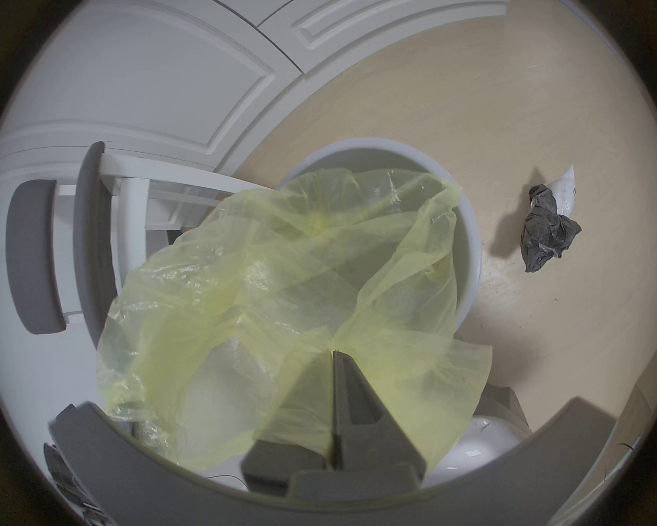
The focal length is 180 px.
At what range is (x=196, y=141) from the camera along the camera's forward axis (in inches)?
14.35

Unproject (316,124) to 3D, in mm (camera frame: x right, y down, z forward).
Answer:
(-33, -380, 409)

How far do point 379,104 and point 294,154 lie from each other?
0.260 m

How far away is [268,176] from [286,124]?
174 mm

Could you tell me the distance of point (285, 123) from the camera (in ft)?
1.490

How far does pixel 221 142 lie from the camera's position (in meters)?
0.413

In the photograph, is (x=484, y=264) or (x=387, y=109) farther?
(x=387, y=109)

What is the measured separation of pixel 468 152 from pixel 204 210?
3.071ft

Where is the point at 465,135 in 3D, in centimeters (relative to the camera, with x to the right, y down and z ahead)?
(28.4, -26.5, 25.9)

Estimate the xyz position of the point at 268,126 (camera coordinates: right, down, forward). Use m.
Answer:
(-0.189, -0.427, 0.454)

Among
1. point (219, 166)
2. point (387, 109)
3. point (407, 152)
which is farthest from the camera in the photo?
point (219, 166)

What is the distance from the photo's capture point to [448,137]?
0.277 metres

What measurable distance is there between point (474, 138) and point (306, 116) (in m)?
0.432

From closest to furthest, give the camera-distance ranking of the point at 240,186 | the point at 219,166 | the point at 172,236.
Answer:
1. the point at 240,186
2. the point at 219,166
3. the point at 172,236

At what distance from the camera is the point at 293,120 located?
0.441m

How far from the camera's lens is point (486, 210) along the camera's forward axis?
0.267 m

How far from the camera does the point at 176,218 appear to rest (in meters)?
0.592

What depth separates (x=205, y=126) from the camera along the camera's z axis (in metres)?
0.340

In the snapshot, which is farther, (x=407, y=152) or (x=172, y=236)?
(x=172, y=236)

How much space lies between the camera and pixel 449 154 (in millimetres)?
284

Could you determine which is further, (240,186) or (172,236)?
(172,236)

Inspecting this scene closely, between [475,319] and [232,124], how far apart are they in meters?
0.764

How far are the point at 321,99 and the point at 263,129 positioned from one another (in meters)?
0.201
